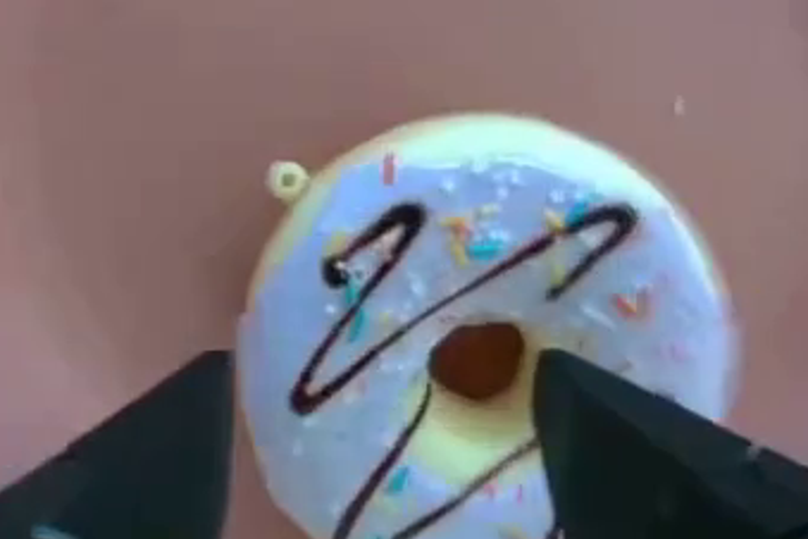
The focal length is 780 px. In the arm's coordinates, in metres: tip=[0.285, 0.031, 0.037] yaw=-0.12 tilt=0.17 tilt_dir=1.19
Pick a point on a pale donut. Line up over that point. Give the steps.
Pale donut: pixel (487, 373)
Going straight down, the gripper lands at: (392, 365)
Gap right in the picture ≈ 0.019 m
Gap up in the picture ≈ -0.006 m
Picture right, in the arm's axes = (cos(yaw), sin(yaw)) = (cos(-0.12), sin(-0.12)) = (0.993, -0.120)
Picture up, in the arm's axes = (-sin(yaw), cos(yaw)) = (0.120, 0.993)
Move = gap right * picture right + gap up * picture up = 0.019 * (0.993, -0.120) + (-0.006) * (0.120, 0.993) = (0.018, -0.008) m
Goal = tip + move = (0.285, 0.031) + (0.018, -0.008) = (0.303, 0.023) m
Length of the move = sqrt(0.018^2 + (-0.008)^2) = 0.01970 m
Lined up before the move (within 0.02 m)? 0.01970 < 0.02, so yes
